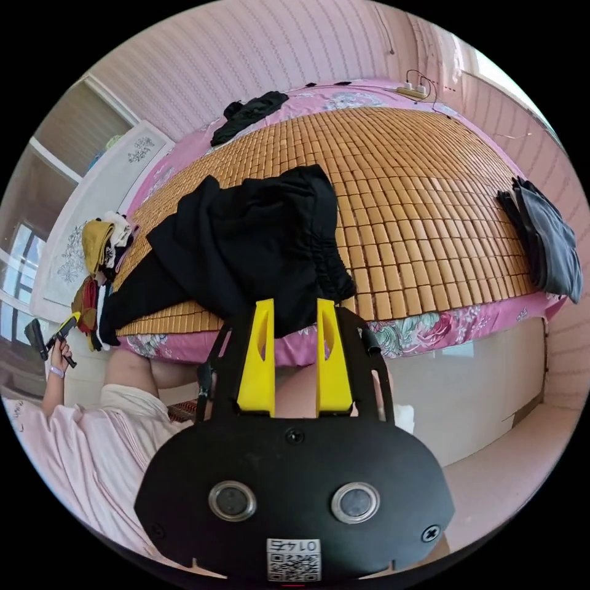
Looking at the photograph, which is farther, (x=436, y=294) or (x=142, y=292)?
(x=142, y=292)

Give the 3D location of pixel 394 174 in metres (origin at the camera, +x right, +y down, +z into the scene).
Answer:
(0.206, -0.261, 0.269)

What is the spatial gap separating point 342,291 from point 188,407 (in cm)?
53.9

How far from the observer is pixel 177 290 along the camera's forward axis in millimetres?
323

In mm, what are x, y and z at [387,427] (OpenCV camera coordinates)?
(30, 42, 43)

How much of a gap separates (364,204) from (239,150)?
0.560 m

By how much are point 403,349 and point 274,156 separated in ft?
1.873

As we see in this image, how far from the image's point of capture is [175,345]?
33.5 cm

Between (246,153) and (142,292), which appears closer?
(142,292)

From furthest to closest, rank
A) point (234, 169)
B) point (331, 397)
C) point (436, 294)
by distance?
point (234, 169), point (436, 294), point (331, 397)

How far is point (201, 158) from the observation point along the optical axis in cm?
59.7

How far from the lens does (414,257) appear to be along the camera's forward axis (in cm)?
22.6

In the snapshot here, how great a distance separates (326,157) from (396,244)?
0.962 ft

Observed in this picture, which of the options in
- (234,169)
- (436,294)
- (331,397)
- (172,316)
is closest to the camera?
(331,397)

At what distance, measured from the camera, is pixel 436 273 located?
209 millimetres

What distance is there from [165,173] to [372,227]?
1351 mm

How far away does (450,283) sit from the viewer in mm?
200

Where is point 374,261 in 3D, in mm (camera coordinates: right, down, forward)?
(119, -59, 243)

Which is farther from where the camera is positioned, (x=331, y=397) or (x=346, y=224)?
(x=346, y=224)

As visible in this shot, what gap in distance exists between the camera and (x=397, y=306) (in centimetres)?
21.8

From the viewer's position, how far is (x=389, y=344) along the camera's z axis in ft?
0.746

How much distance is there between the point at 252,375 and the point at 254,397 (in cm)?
1.0

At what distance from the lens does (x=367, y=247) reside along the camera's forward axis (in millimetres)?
251
